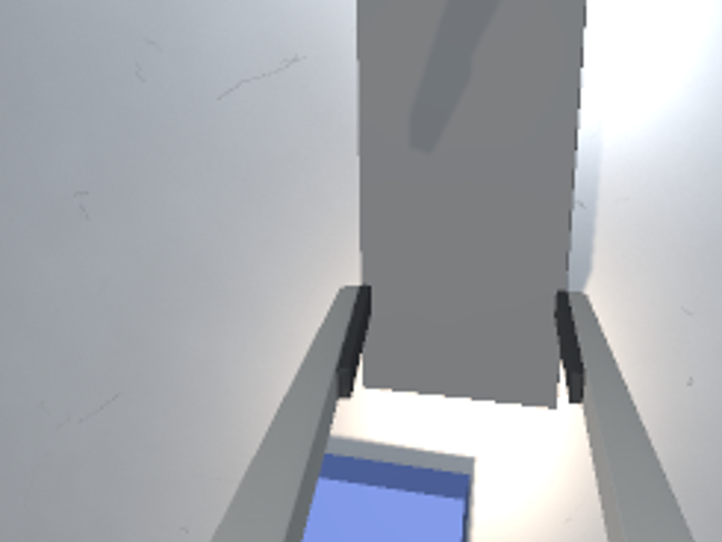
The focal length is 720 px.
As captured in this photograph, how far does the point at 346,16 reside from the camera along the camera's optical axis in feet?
0.494

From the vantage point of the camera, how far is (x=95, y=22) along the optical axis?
6.65 inches

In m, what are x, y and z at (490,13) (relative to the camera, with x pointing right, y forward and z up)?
(0.022, 0.116, 0.044)

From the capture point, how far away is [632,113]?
13.9cm

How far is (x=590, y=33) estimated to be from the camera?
0.447ft

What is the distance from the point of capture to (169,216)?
0.598 ft

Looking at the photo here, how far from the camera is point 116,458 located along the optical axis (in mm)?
217

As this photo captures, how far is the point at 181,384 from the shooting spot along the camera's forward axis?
201 mm

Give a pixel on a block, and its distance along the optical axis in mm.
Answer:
[467, 148], 126 mm

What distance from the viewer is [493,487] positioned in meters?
0.184
